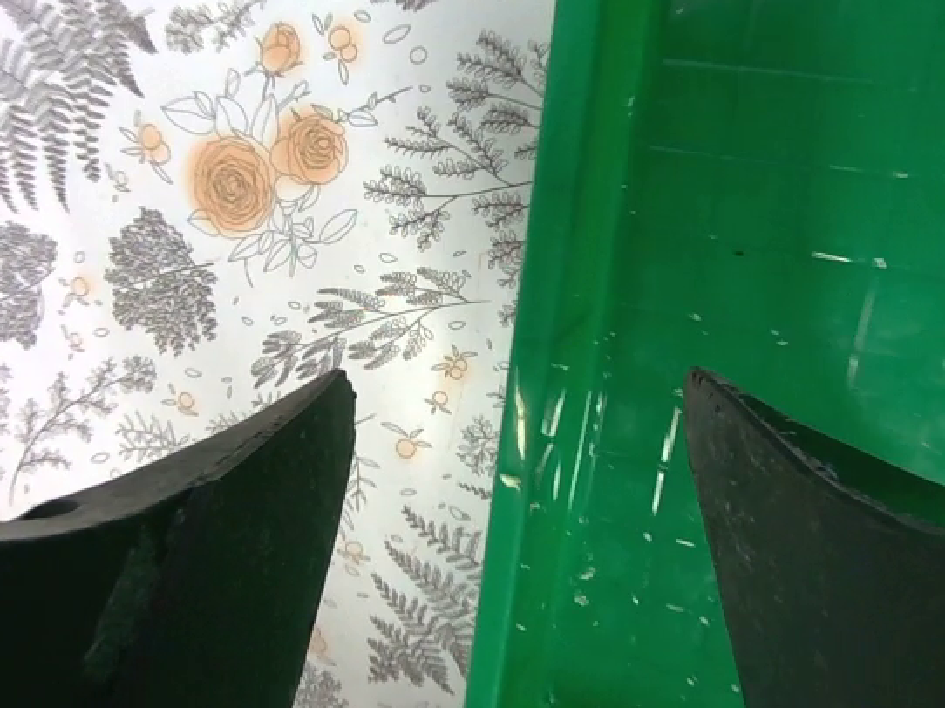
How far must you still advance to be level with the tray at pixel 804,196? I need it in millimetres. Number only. 82
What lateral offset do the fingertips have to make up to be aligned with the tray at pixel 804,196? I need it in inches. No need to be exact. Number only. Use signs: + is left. -4
